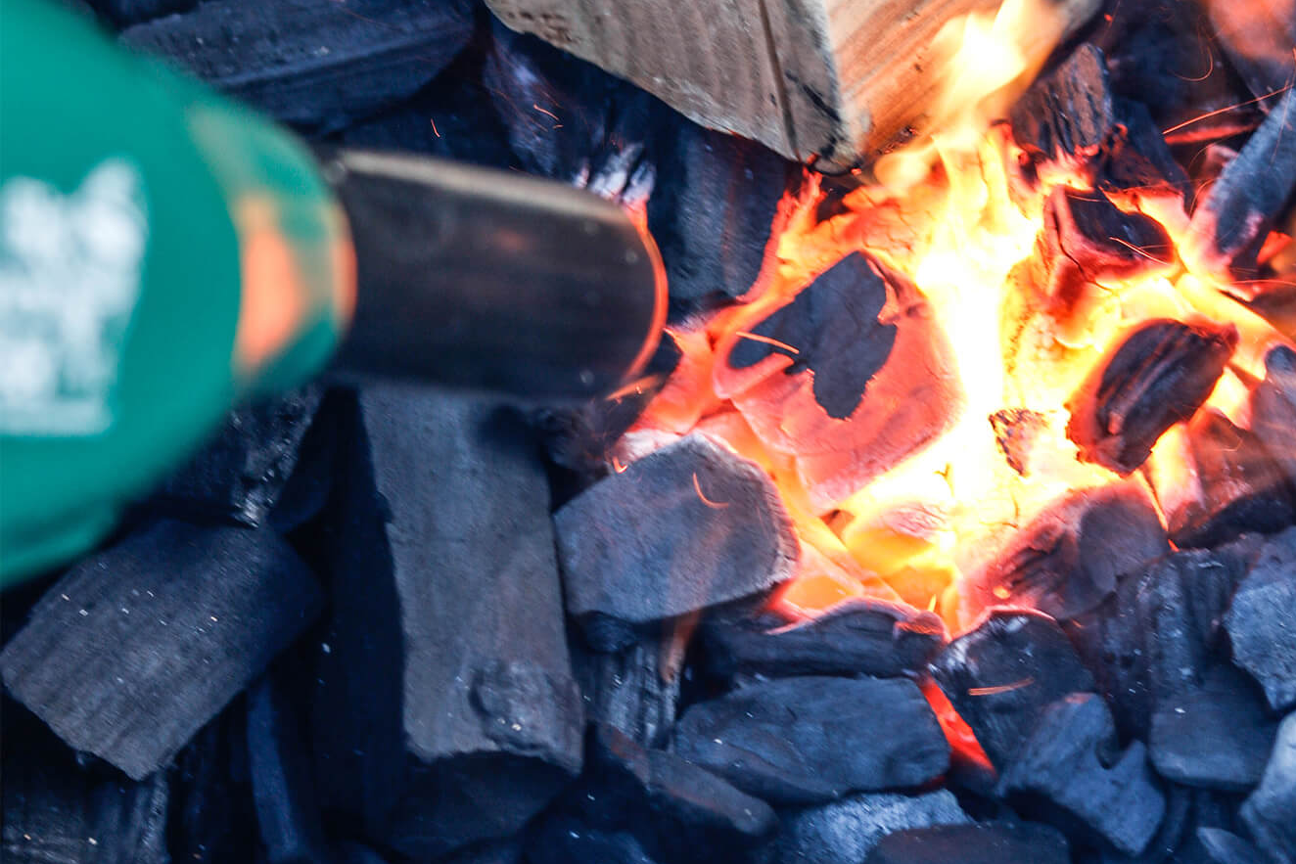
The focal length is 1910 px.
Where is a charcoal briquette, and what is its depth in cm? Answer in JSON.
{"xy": [320, 42], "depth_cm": 42.7}
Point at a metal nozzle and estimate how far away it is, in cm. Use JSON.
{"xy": [493, 279], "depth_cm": 27.7}
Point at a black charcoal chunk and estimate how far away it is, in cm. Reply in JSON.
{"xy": [442, 629], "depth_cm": 39.2}
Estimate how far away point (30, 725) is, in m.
0.39
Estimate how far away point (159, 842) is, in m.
0.40
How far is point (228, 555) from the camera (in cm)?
40.4
